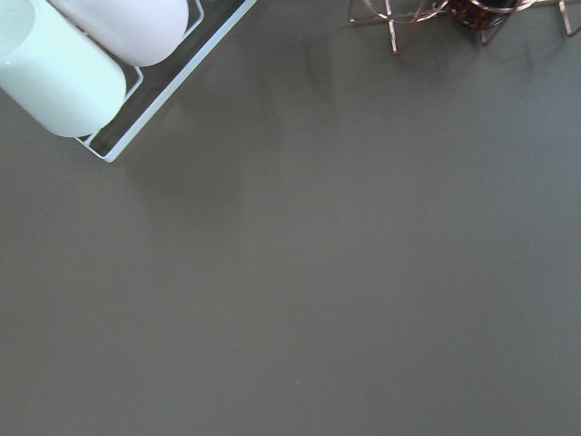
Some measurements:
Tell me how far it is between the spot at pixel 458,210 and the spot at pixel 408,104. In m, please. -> About 0.114 m, straight-line.
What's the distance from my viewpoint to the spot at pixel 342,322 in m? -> 0.385 m from the camera.
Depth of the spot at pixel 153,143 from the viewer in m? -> Estimated at 0.409 m.
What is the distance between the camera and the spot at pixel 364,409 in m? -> 0.374 m or so.
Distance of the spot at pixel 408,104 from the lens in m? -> That's 0.415 m.
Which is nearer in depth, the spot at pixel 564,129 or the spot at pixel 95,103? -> The spot at pixel 95,103 is the nearer one.
